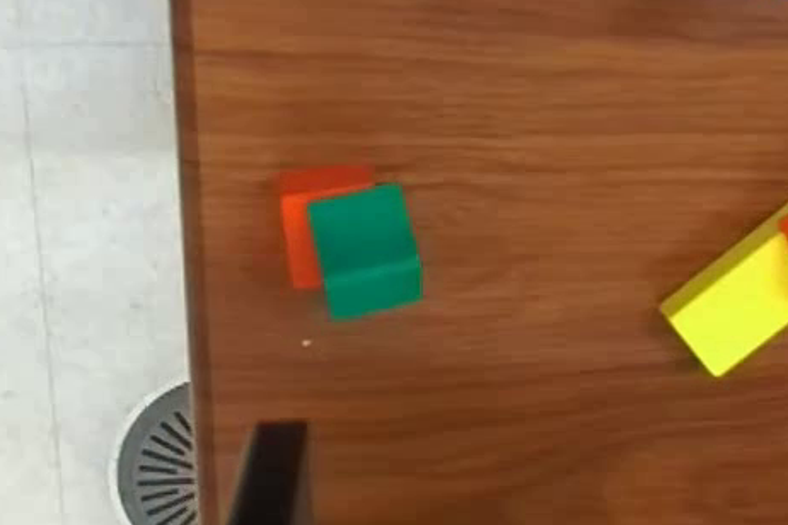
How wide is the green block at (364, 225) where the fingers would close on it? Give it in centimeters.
about 2.9 cm
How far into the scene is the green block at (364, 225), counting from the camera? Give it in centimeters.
about 37.4 cm
